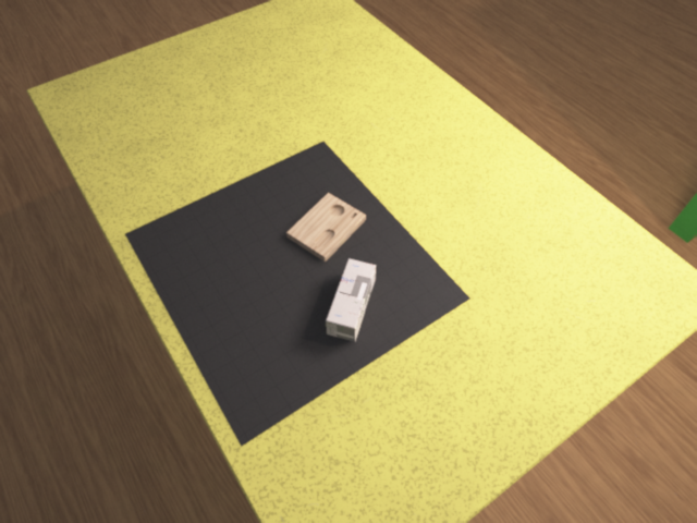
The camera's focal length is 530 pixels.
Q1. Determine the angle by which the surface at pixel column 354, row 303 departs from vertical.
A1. 90°

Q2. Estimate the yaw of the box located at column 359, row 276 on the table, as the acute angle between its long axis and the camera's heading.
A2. 17°

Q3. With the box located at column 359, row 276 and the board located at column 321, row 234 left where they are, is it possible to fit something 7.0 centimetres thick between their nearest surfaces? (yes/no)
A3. No

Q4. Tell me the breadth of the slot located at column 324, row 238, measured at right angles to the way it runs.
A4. 1.5 centimetres

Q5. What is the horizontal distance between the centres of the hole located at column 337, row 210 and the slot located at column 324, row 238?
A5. 4.7 centimetres

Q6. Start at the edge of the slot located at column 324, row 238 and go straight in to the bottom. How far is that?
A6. 0.5 centimetres

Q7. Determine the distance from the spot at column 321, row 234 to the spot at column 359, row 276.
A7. 9.3 centimetres

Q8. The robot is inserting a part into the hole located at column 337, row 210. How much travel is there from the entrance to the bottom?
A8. 0.7 centimetres

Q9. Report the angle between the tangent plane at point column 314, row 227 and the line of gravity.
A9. 90°

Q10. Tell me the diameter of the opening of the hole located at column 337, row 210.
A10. 2.0 centimetres

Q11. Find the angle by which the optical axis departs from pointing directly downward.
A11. 34°

